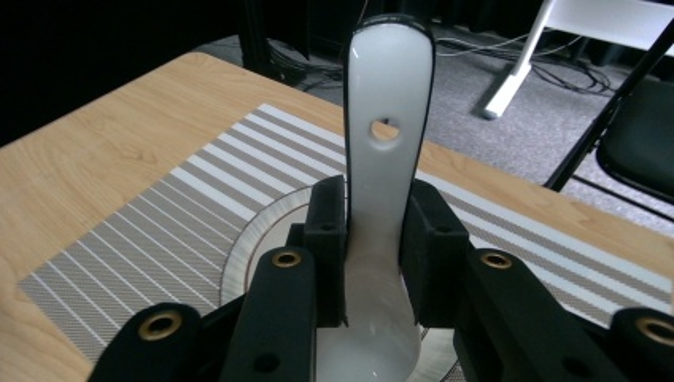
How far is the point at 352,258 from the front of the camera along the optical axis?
0.314 ft

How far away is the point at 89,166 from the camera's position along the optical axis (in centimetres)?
36.9

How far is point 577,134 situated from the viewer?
136.6cm

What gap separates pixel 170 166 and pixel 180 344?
356mm

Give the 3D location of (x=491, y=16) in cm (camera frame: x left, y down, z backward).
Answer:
(-83.2, -92.9, -183.6)

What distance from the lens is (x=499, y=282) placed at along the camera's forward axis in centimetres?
6.4

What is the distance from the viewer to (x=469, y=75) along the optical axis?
1656mm

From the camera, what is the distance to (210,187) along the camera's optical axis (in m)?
0.349

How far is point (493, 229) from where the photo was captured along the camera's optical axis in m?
0.318

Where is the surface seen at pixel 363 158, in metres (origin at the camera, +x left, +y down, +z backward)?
(-0.007, -0.008, -0.085)

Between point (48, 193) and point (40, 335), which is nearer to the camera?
point (40, 335)

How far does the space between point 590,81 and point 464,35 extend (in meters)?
0.673

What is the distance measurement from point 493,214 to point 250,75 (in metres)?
0.370

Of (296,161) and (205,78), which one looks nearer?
(296,161)

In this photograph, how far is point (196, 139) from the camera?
0.399 m

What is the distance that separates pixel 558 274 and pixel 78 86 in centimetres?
112.8

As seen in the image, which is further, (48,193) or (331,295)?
(48,193)
